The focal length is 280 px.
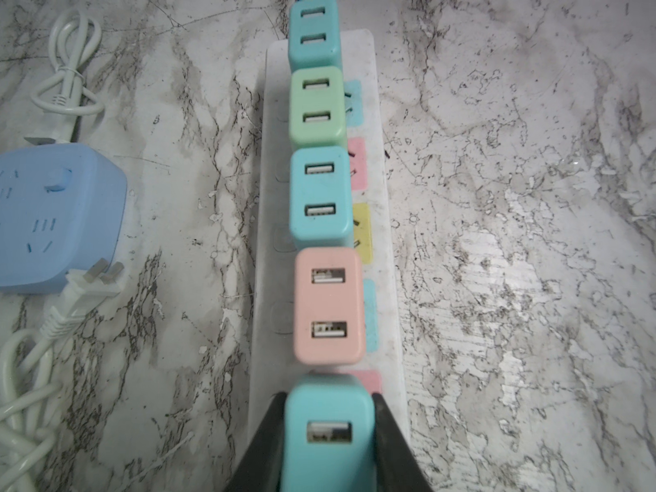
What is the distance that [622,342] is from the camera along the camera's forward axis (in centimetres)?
15.1

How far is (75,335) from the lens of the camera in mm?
176

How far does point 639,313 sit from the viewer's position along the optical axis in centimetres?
15.4

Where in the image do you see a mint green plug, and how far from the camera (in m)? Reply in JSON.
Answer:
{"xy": [316, 104], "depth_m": 0.123}

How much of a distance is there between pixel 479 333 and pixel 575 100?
6.69 inches

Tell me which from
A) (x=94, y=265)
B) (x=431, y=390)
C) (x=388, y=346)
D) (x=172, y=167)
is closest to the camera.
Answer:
(x=388, y=346)

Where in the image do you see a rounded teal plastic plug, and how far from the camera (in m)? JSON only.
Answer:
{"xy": [328, 429], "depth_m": 0.075}

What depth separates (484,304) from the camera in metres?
0.162

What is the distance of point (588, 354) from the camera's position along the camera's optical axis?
5.92 inches

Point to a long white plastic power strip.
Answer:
(267,192)

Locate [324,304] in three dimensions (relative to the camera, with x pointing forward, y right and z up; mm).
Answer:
(96, -1, -19)

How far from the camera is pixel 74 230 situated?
0.169 m

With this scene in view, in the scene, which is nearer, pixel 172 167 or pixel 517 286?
pixel 517 286

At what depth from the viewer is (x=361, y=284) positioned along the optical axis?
9.9 centimetres

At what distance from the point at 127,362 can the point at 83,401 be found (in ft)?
0.105

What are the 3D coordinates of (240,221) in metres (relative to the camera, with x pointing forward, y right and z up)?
(0.189, -0.060, 0.015)

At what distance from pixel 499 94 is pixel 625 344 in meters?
0.164

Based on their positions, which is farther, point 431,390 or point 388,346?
point 431,390

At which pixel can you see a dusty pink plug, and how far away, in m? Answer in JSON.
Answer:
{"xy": [328, 306], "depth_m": 0.095}

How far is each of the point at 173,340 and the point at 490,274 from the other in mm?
198

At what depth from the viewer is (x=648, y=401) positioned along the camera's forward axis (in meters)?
0.142
